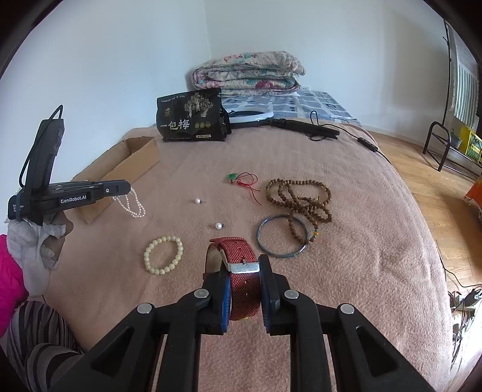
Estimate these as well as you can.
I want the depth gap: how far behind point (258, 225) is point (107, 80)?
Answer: 22.6cm
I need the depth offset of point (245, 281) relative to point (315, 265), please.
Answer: -10.9cm
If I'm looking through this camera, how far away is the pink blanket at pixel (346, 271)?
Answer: 19.0cm
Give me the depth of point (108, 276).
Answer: 21.0cm
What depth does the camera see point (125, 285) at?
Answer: 20.1cm
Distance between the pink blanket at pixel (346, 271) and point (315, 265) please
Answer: 4.2cm
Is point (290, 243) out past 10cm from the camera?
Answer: Yes
